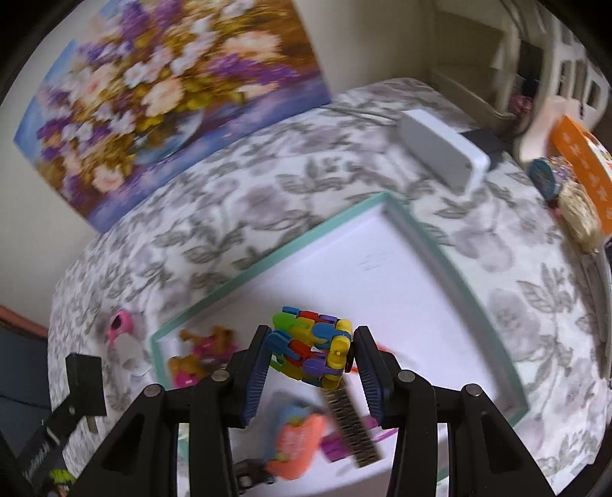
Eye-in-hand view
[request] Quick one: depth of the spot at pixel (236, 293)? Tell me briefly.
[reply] The depth is 21.8cm.
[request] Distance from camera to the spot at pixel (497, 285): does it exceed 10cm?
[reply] Yes
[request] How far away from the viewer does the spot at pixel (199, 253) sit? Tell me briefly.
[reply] The spot at pixel (199, 253) sits about 26.7cm away.
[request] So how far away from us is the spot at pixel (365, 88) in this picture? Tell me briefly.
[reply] 31.8cm, roughly.
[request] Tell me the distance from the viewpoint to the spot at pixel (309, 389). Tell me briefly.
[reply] Roughly 17.6cm from the viewpoint.
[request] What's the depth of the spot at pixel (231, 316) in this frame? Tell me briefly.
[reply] Depth: 22.1cm.
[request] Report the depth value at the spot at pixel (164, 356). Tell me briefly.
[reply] Close to 21.3cm.
